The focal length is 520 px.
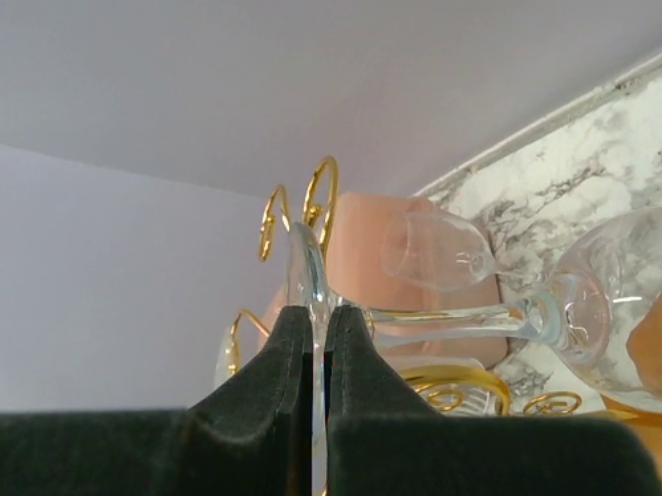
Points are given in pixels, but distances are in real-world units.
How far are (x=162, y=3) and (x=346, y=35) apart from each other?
187 millimetres

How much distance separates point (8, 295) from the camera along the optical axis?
2.911 feet

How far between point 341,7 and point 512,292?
1.226 ft

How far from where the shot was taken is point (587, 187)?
21.20 inches

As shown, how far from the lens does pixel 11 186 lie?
3.038ft

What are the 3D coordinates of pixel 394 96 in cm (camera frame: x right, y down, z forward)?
(7.8, -18.7, 63.9)

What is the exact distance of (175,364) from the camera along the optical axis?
95.1 cm

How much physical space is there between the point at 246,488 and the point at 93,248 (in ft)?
3.253

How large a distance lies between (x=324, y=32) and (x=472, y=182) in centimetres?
33.3

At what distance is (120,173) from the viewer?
991 mm

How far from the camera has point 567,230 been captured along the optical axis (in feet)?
1.823

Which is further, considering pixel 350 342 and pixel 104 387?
pixel 104 387

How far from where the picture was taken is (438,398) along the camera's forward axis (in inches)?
12.22

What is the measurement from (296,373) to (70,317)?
0.936 metres

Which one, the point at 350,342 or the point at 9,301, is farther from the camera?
the point at 9,301

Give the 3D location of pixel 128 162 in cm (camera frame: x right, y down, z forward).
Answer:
(-37.0, -15.6, 95.9)

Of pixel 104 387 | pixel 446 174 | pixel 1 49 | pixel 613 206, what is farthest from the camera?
pixel 104 387

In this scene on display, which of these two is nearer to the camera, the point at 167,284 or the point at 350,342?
the point at 350,342

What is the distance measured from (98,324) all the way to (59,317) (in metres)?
0.064

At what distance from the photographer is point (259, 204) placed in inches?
41.94

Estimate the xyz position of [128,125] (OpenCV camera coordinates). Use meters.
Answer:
(-0.313, -0.189, 0.812)

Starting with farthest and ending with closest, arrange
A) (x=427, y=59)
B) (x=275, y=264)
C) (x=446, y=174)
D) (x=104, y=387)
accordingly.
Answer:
1. (x=275, y=264)
2. (x=104, y=387)
3. (x=446, y=174)
4. (x=427, y=59)

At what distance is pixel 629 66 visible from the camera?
1.690ft
